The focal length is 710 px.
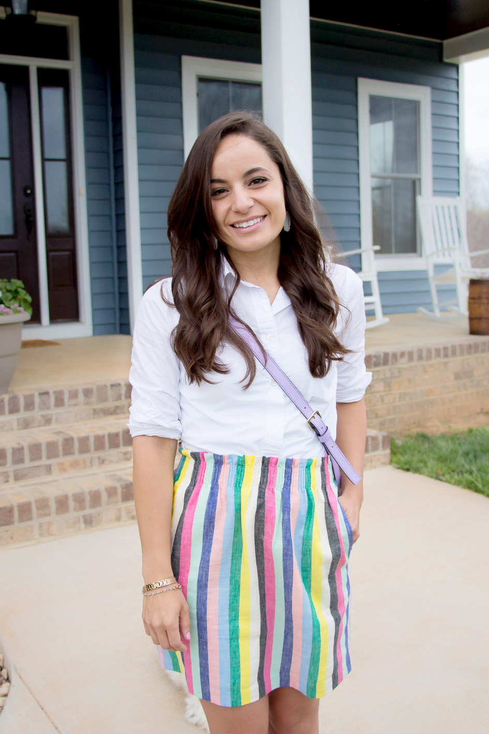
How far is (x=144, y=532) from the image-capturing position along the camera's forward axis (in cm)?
111

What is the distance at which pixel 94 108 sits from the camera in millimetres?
5423

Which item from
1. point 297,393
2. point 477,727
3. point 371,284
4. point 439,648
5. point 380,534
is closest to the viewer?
point 297,393

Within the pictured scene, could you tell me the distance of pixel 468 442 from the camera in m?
4.14

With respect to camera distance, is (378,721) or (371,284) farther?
(371,284)

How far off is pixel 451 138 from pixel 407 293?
1.67m

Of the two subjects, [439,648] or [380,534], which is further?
[380,534]

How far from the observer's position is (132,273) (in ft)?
17.5

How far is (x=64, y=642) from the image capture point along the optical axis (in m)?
2.07

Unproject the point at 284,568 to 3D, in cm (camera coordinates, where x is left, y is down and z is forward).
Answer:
(-6, 31, 110)

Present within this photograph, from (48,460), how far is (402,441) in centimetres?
219

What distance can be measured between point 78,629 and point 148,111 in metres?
4.20

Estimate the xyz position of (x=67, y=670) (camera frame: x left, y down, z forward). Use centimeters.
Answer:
(48, 83, 193)

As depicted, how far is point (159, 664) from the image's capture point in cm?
197

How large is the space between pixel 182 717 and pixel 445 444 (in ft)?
8.89

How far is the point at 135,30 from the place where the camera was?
16.9 ft

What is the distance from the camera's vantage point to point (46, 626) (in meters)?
2.16

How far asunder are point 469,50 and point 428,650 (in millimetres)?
6333

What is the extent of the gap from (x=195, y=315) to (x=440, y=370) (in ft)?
13.2

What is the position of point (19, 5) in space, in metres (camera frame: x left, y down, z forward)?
(1.41, -2.26, 4.43)

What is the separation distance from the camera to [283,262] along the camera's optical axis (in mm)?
1258

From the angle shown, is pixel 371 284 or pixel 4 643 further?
pixel 371 284

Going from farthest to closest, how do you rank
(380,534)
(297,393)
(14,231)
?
(14,231), (380,534), (297,393)
